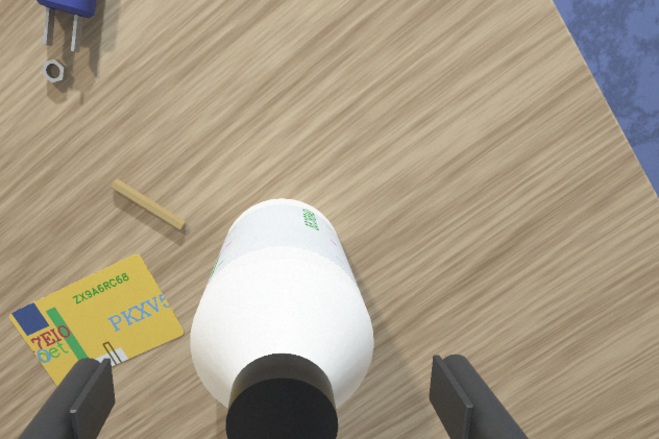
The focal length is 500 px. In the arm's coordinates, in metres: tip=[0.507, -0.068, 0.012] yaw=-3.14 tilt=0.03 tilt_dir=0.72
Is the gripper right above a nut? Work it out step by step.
Nut: pixel (49, 74)
Spot straight below the gripper: (275, 319)
Offset right in the image ≈ -0.110 m
Offset up in the image ≈ 0.090 m
Image right, in the arm's axes = (cos(yaw), sin(yaw)) = (cos(-3.14), sin(-3.14)) = (-1.000, -0.002)
Image up, in the arm's axes = (-sin(yaw), cos(yaw)) = (0.002, -1.000)
Move = offset right × image right + offset up × image up = -0.110 × (-1.000, -0.002) + 0.090 × (0.002, -1.000) = (0.110, -0.090) m
Target = tip + move = (0.507, -0.068) + (0.110, -0.090) = (0.617, -0.158) m
Length of the move = √(0.110² + (-0.090)²) = 0.142 m
Lined up (within 0.02 m)? 0.142 ≥ 0.02, so no
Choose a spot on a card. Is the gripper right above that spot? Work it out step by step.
Card: pixel (98, 318)
Spot straight below the gripper: (275, 319)
Offset right in the image ≈ -0.101 m
Offset up in the image ≈ -0.041 m
Image right, in the arm's axes = (cos(yaw), sin(yaw)) = (cos(-3.14), sin(-3.14)) = (-1.000, -0.002)
Image up, in the arm's axes = (-sin(yaw), cos(yaw)) = (0.002, -1.000)
Move = offset right × image right + offset up × image up = -0.101 × (-1.000, -0.002) + (-0.041) × (0.002, -1.000) = (0.101, 0.041) m
Target = tip + move = (0.507, -0.068) + (0.101, 0.041) = (0.608, -0.027) m
Length of the move = √(0.101² + 0.041²) = 0.109 m
Lined up (within 0.02 m)? 0.109 ≥ 0.02, so no
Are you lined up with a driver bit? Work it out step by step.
Driver bit: pixel (148, 204)
Spot straight below the gripper: (275, 319)
Offset right in the image ≈ -0.066 m
Offset up in the image ≈ 0.026 m
Image right, in the arm's axes = (cos(yaw), sin(yaw)) = (cos(-3.14), sin(-3.14)) = (-1.000, -0.002)
Image up, in the arm's axes = (-sin(yaw), cos(yaw)) = (0.002, -1.000)
Move = offset right × image right + offset up × image up = -0.066 × (-1.000, -0.002) + 0.026 × (0.002, -1.000) = (0.066, -0.026) m
Target = tip + move = (0.507, -0.068) + (0.066, -0.026) = (0.573, -0.094) m
Length of the move = √(0.066² + (-0.026)²) = 0.071 m
Lined up (within 0.02 m)? 0.071 ≥ 0.02, so no
